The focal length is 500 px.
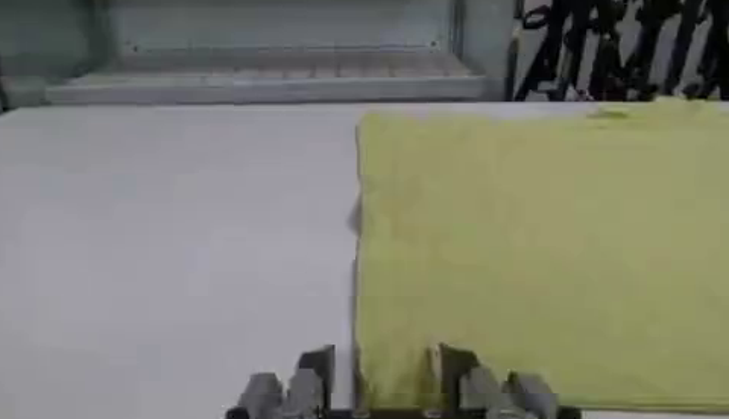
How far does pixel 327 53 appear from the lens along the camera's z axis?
4.171 feet

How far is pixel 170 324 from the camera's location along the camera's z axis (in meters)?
0.26

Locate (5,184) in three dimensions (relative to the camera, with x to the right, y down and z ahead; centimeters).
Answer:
(-30.6, -2.1, 42.1)

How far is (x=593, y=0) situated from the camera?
1.09m

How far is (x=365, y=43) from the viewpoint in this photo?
53.56 inches

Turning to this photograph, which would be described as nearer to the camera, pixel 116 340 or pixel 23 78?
pixel 116 340

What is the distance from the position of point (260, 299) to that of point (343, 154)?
0.24 m

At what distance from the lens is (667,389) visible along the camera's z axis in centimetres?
21.2

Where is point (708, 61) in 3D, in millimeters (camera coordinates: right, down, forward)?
(879, -377, 1311)

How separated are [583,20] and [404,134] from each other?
808 millimetres

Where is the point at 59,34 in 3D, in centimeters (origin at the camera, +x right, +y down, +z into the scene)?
(-67.0, -38.5, 111.1)

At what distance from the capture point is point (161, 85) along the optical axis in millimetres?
1037

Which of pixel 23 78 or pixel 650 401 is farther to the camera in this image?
pixel 23 78

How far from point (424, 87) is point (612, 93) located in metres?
0.48

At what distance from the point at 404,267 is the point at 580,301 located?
0.10 m

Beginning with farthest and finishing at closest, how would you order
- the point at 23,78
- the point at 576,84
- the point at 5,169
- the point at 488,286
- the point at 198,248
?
the point at 576,84
the point at 23,78
the point at 5,169
the point at 198,248
the point at 488,286

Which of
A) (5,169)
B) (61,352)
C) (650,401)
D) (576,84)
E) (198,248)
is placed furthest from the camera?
(576,84)

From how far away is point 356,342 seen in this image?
24.0cm

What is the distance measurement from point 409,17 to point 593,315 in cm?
121.6

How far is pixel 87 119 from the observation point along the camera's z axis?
59.4 cm

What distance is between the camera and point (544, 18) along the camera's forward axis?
1270 millimetres

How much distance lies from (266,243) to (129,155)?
233mm

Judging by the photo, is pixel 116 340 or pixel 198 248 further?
pixel 198 248
